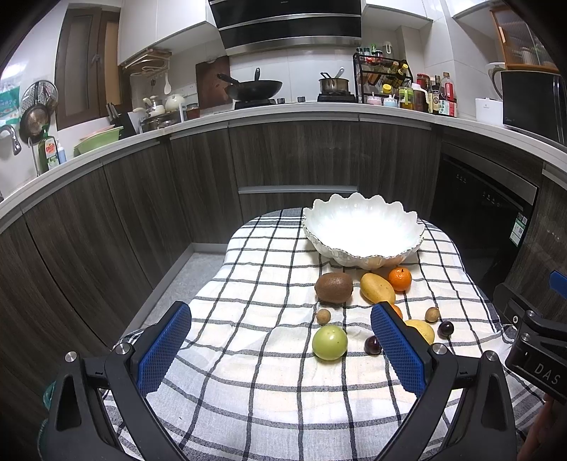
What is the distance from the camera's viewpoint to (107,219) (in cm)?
67.0

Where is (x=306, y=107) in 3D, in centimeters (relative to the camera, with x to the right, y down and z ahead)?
(10.6, -56.1, 79.0)

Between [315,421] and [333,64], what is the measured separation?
1668 mm

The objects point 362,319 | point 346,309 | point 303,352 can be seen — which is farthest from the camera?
point 346,309

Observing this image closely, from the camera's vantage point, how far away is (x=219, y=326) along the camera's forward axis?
1.081 feet

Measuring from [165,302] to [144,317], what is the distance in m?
0.155

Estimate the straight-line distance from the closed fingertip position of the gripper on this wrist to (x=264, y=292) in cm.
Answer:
27.2

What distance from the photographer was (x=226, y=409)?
0.669 feet

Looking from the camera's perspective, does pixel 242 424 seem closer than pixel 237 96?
Yes

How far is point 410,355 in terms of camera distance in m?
0.063

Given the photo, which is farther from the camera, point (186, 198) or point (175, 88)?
point (175, 88)

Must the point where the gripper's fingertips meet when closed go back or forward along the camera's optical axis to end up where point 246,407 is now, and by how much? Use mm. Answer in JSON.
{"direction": "forward", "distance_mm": 79}

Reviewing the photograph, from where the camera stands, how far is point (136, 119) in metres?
1.163

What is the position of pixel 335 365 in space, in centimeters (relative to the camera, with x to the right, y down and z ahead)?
(7.4, 16.8, 25.7)

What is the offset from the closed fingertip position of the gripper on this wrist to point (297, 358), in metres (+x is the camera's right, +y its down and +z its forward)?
(0.023, 0.128, 0.143)

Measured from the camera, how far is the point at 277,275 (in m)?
0.433

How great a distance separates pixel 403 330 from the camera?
0.249 ft

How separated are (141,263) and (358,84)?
1634 millimetres

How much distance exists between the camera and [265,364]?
0.882 feet

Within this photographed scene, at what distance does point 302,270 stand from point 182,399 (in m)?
0.324

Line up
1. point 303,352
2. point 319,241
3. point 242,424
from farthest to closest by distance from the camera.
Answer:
point 319,241 → point 303,352 → point 242,424

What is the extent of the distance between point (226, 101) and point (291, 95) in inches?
18.22

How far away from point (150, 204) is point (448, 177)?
1.395 metres

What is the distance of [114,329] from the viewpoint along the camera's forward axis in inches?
26.56

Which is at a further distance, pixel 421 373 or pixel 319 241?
pixel 319 241

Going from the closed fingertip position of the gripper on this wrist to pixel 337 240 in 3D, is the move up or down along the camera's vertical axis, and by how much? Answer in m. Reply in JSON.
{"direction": "up", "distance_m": 0.038}

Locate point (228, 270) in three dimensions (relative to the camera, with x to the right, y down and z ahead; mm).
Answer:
(-113, 62, 453)
